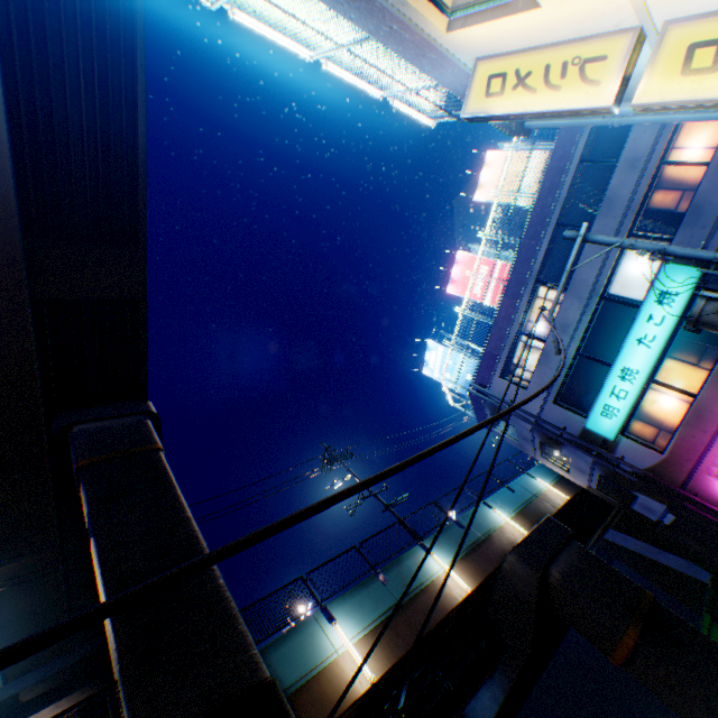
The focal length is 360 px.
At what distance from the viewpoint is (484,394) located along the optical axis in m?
20.8

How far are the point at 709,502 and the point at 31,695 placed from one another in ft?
112

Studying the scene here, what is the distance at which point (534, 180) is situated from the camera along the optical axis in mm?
19438

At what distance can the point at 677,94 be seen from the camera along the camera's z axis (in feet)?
14.8

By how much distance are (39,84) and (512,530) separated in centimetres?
2634

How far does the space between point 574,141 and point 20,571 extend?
3302cm

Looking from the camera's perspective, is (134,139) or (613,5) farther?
(134,139)

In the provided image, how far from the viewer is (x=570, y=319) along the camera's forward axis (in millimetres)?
17062

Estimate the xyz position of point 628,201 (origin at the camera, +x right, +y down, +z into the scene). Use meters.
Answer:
(11.30, -6.60, 15.04)

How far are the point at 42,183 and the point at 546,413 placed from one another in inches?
952

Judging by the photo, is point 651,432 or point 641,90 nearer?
point 641,90

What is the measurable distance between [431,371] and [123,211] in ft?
64.7

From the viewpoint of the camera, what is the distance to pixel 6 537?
1634 centimetres

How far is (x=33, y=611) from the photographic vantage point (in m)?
18.5

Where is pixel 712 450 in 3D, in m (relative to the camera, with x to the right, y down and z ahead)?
(13.59, 3.51, 13.78)

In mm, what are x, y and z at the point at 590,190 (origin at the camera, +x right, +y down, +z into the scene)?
(10688, -7790, 16562)

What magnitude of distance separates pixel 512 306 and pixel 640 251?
41.0 feet

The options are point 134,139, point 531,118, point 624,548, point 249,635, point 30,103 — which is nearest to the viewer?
point 531,118

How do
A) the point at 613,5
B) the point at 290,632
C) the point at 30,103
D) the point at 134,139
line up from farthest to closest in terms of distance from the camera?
the point at 134,139
the point at 30,103
the point at 290,632
the point at 613,5

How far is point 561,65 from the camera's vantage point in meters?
5.41

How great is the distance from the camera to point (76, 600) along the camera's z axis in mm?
19344

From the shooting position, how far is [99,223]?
15.5 metres

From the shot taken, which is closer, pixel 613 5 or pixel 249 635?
pixel 613 5
